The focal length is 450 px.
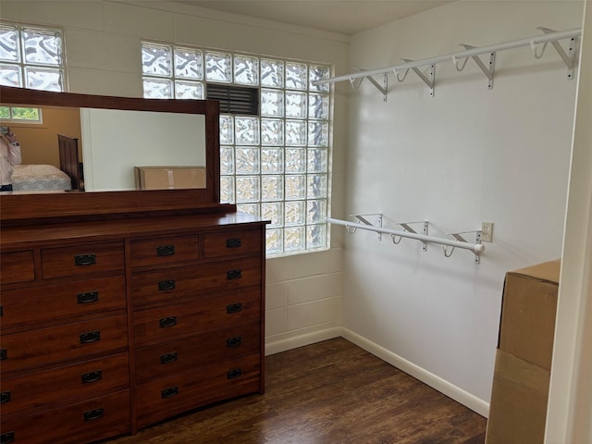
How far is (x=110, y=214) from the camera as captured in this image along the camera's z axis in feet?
7.41

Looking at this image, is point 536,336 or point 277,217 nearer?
point 536,336

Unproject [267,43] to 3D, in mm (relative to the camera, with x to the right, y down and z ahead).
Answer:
(-174, -1096, 2752)

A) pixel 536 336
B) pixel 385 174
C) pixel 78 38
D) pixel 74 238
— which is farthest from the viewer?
pixel 385 174

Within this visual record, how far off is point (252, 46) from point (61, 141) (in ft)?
4.03

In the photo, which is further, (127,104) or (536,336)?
(127,104)

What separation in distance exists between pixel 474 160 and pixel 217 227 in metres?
1.35

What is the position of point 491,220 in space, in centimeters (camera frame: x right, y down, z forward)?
(98, -1, 224)

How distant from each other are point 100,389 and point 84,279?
521 mm

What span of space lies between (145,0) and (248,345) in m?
1.91

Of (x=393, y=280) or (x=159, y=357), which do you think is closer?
(x=159, y=357)

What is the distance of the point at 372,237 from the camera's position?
299cm

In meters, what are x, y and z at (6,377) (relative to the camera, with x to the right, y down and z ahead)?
(-1.16, 0.63, 1.79)

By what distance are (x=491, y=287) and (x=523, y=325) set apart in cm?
147

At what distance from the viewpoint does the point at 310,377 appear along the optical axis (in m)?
2.73

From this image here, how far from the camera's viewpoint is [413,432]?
7.28ft

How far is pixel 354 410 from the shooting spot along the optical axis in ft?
7.87

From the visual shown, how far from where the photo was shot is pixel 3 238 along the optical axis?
1.81m

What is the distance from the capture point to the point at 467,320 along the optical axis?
240cm

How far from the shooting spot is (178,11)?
2.45 m

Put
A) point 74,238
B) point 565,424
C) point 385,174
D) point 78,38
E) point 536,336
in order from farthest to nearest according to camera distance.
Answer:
point 385,174
point 78,38
point 74,238
point 536,336
point 565,424

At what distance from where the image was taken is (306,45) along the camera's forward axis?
289 cm

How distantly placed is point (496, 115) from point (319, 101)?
4.08 feet
